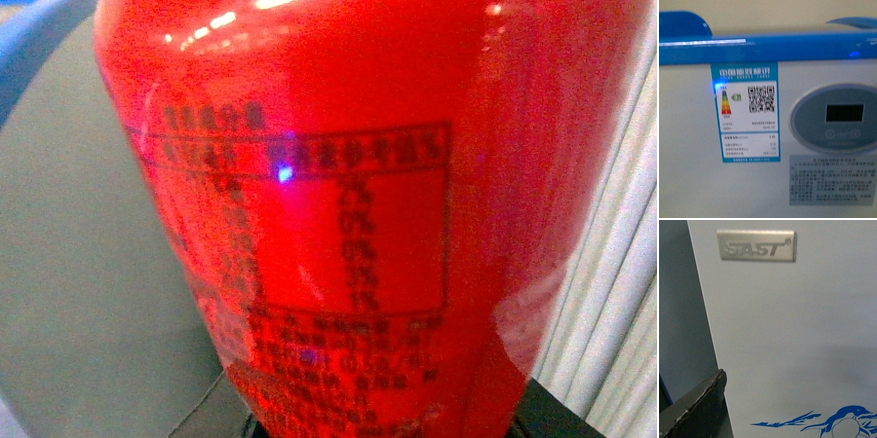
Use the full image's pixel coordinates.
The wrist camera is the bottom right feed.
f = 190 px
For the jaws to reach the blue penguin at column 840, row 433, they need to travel 7.4 cm to the right, 19.5 cm down and 9.6 cm forward.
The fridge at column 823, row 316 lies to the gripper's right.
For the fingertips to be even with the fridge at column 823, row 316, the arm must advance 10.3 cm.
